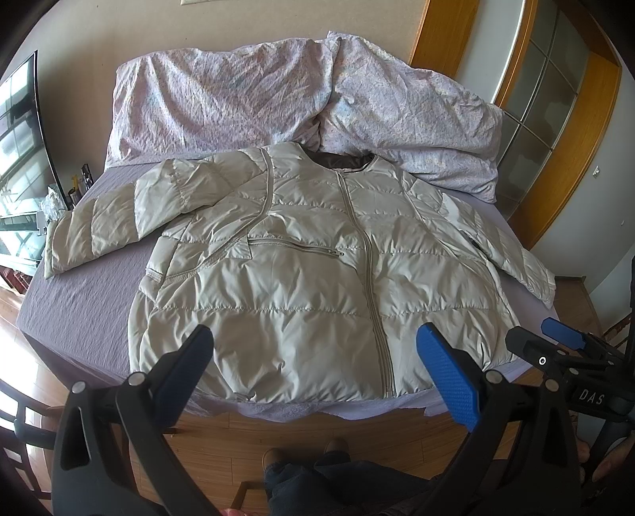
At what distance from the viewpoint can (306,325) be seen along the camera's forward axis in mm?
237

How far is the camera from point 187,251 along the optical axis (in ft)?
0.918

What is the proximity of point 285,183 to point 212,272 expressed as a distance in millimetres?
238

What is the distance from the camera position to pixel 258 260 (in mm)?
275

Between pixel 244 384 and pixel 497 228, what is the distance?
26.15 inches

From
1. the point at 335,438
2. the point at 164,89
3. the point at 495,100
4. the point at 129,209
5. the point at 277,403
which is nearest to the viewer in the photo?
the point at 277,403

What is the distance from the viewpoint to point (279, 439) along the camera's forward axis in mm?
729

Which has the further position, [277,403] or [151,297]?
[151,297]

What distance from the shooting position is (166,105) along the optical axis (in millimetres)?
411

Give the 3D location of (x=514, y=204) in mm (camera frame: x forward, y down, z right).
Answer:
(1256, -375, 1368)

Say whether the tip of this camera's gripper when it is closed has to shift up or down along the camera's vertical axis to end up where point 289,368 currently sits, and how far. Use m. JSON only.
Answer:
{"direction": "down", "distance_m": 0.066}

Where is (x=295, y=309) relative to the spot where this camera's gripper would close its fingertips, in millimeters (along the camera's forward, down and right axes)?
(117, 18, -22)

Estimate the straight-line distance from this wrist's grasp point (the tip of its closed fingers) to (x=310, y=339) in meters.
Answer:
0.106

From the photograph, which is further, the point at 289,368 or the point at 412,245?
the point at 412,245

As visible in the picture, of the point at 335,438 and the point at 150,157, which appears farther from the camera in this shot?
the point at 335,438

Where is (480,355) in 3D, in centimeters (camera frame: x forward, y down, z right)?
(23.8, 12.2, 20.5)

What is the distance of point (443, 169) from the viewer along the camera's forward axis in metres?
0.567

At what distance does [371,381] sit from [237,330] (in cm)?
14.3

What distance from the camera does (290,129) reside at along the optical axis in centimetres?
50.1

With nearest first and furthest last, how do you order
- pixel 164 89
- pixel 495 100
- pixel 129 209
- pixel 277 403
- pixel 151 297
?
pixel 277 403 → pixel 151 297 → pixel 129 209 → pixel 164 89 → pixel 495 100

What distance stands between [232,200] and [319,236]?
155 millimetres

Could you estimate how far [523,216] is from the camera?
3.977 ft

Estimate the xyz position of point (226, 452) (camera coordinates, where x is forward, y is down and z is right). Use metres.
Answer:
(0.653, 0.728, -0.341)

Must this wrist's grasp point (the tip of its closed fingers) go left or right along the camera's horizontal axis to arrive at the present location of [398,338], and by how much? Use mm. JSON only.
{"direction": "right", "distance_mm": 92}

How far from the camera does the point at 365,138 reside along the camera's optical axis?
21.20 inches

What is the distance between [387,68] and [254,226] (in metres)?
0.530

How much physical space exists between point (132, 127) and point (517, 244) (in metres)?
1.051
